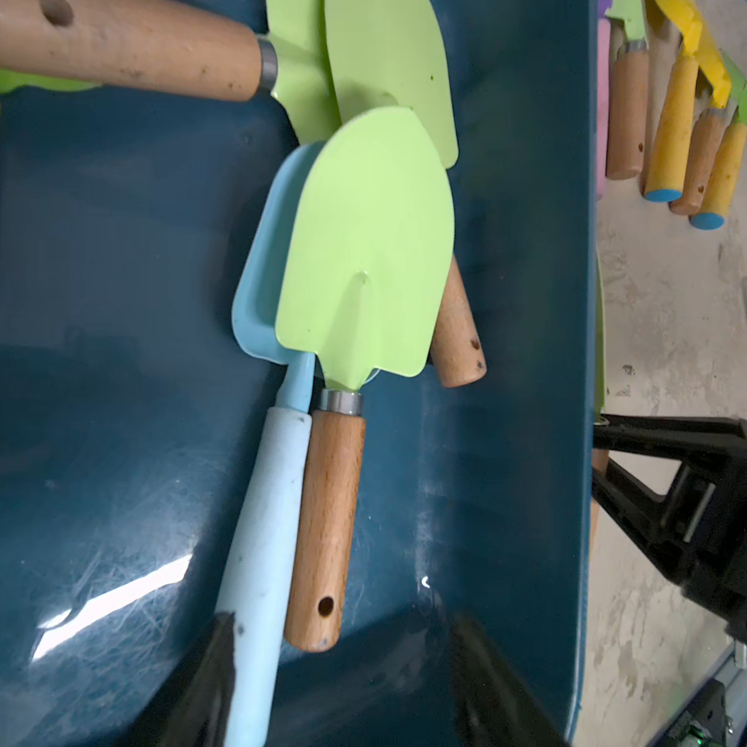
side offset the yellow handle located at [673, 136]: 26.1 cm right
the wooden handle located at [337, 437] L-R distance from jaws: 0.5 cm left
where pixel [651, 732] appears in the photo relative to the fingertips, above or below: below
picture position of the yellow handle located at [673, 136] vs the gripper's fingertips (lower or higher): higher
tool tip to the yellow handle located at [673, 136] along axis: 31.3 cm
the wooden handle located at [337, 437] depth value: 16.1 cm
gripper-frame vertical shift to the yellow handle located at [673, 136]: 8.9 cm up
